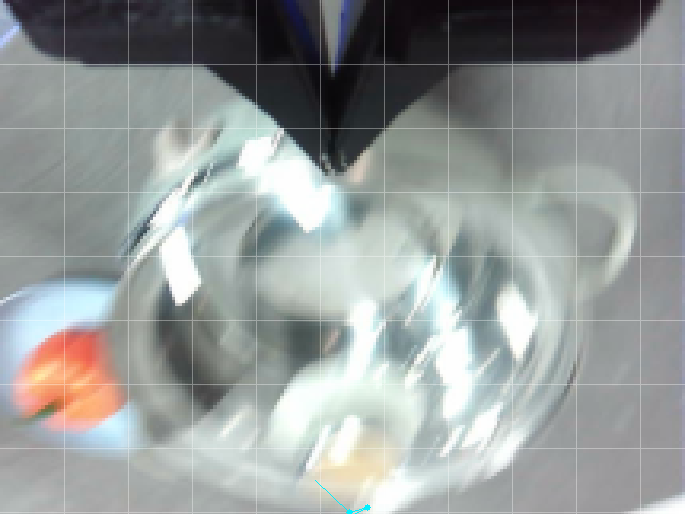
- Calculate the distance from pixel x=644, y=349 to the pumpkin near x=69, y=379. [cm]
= 48.2
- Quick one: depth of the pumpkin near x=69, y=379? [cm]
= 35.8
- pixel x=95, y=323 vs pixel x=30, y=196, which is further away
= pixel x=95, y=323
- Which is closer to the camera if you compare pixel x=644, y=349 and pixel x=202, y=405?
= pixel x=202, y=405
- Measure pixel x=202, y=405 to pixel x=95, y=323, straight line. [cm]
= 14.7
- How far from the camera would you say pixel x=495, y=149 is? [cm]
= 33.2
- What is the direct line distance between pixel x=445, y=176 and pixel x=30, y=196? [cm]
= 29.1
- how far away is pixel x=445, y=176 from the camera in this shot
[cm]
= 19.5
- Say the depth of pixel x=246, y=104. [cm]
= 30.7
